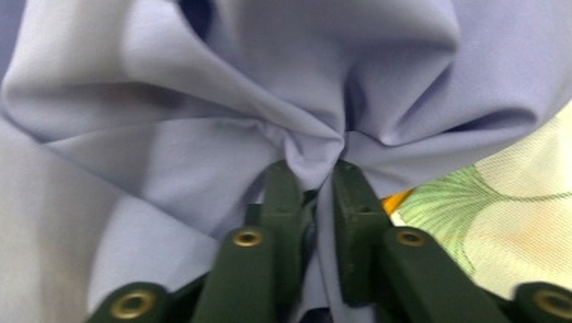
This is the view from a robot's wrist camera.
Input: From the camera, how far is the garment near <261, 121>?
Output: Close to 9.6 cm.
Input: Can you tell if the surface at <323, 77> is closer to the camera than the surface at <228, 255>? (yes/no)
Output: No.
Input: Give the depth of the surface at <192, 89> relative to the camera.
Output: I'd say 8.9 cm.
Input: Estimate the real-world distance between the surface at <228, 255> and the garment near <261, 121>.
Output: Somewhere around 4.5 cm.
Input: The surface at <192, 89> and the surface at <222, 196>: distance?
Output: Looks like 3.1 cm.
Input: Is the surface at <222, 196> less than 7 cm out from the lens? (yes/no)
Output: No.
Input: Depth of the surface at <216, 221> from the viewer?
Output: Roughly 9.5 cm.
